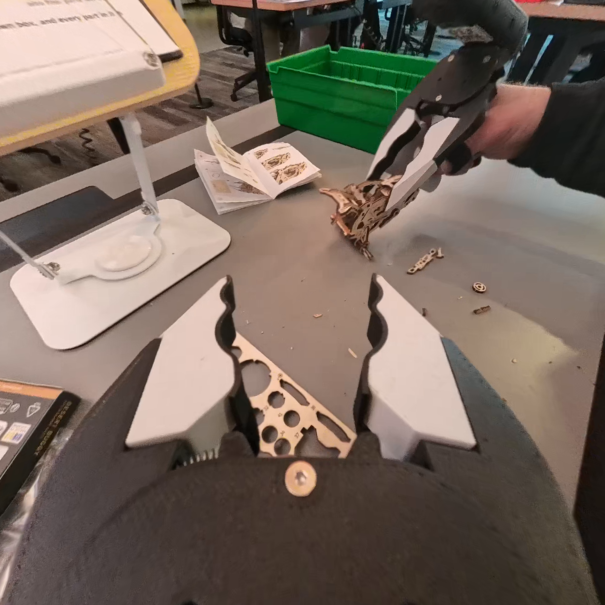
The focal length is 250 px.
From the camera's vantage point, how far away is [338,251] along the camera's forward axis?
32.8cm

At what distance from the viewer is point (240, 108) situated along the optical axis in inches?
100.24

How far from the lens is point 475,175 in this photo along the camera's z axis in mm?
434

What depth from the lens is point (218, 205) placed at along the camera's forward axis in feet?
1.261

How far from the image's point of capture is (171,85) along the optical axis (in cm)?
24.0

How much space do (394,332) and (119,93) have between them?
28.2 cm

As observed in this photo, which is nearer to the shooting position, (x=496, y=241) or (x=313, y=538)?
(x=313, y=538)

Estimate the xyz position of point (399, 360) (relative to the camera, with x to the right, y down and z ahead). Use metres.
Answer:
(0.031, 0.018, 0.080)

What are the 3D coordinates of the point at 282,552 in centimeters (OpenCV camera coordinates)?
(-0.3, 4.0, 4.1)

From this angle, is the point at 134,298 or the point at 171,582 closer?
the point at 171,582

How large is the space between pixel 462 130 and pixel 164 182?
43.4cm

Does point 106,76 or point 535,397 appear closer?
point 106,76

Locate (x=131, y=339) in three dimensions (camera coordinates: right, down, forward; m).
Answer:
(-0.172, 0.037, 0.256)

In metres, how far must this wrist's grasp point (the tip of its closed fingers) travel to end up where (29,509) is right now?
0.241

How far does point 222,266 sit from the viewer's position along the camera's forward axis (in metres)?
0.316

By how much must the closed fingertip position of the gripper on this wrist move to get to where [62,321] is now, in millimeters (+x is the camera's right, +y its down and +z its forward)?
(-251, 35, 114)

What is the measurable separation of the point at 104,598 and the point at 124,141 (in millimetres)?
2197

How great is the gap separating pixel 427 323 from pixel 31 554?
112mm

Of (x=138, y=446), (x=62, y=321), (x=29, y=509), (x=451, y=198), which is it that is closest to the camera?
(x=138, y=446)

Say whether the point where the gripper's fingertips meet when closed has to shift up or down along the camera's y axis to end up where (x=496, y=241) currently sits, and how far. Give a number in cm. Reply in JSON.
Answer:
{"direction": "up", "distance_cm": 6.5}

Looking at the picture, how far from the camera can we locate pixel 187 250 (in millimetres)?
327

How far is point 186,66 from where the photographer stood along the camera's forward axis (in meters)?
0.250

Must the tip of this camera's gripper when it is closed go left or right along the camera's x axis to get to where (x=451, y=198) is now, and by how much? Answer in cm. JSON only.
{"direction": "right", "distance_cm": 23.1}

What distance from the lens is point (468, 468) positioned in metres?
0.054

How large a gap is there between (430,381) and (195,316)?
3.35 inches

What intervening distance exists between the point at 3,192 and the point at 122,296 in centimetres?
229.5

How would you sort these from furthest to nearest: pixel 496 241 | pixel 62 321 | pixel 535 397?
pixel 496 241
pixel 62 321
pixel 535 397
